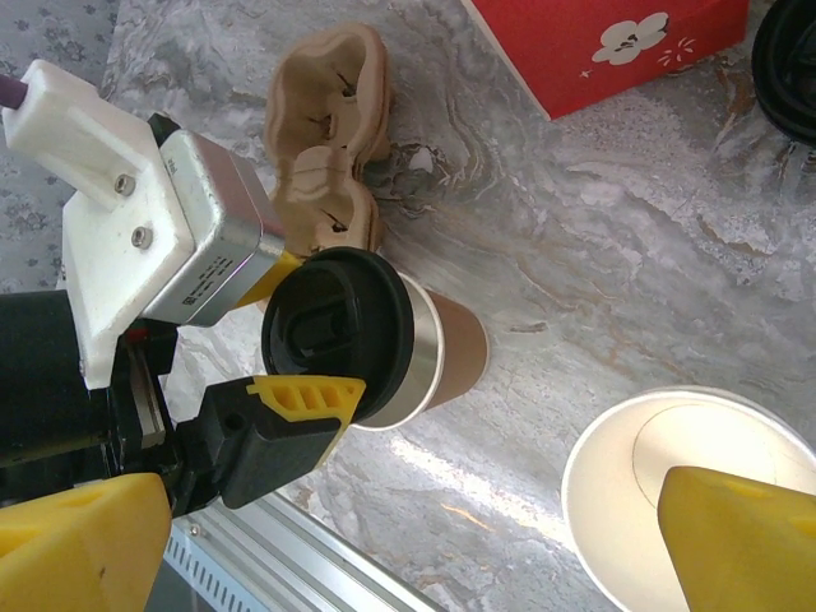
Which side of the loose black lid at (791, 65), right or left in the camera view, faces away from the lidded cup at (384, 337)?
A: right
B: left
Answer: A
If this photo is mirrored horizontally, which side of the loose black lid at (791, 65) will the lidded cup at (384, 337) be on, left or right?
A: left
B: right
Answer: B
